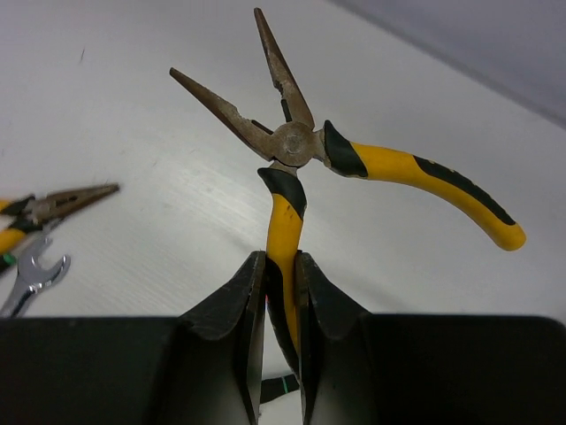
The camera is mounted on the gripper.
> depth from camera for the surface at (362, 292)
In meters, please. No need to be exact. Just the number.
0.30
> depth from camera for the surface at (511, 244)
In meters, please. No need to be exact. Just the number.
0.14
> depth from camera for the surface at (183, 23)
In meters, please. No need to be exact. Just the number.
0.34
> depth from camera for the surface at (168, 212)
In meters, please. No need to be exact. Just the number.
0.30
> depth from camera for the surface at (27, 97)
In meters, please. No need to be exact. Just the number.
0.31
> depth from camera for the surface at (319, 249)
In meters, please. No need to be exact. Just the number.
0.30
